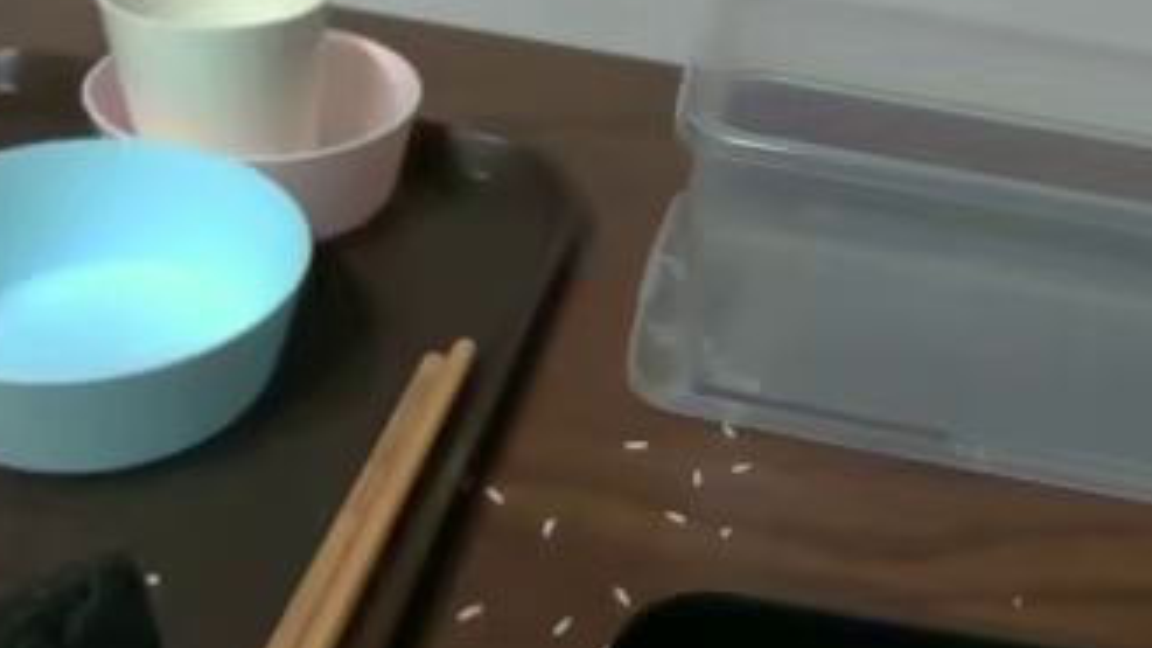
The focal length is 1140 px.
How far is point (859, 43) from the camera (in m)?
0.433
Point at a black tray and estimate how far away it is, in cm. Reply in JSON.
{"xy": [442, 274], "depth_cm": 41.6}
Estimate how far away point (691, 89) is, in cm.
34.7
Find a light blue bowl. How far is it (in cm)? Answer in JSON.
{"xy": [78, 274], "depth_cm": 36.1}
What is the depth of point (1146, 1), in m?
0.574
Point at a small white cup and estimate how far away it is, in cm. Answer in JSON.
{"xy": [194, 85], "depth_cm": 37.4}
